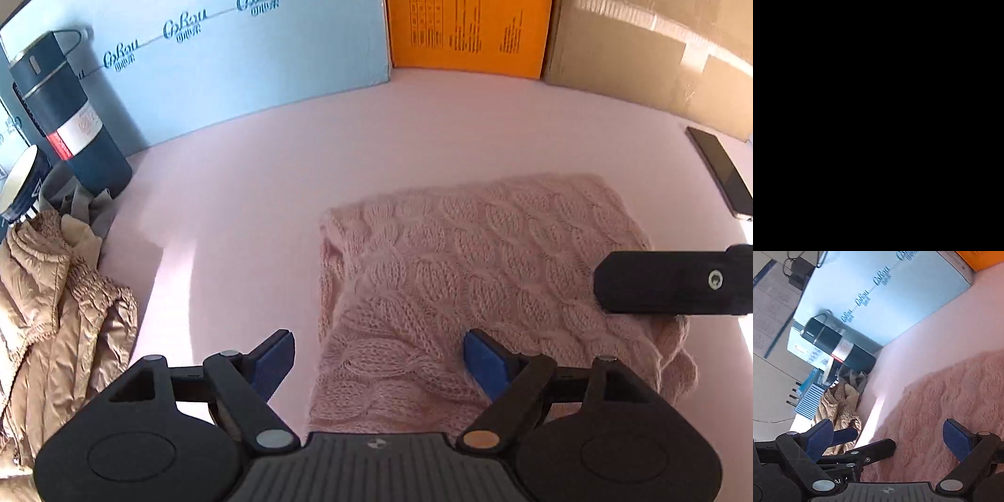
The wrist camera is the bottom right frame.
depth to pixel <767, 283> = 2394 mm.
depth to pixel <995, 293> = 306 mm.
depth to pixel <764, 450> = 77 mm.
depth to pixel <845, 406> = 517 mm.
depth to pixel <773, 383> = 2299 mm.
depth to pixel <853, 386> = 615 mm.
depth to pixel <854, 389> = 583 mm.
